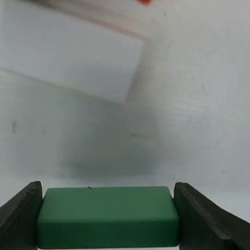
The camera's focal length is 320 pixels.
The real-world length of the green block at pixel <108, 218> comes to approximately 0.054 metres.
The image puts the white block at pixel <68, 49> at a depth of 0.142 metres.
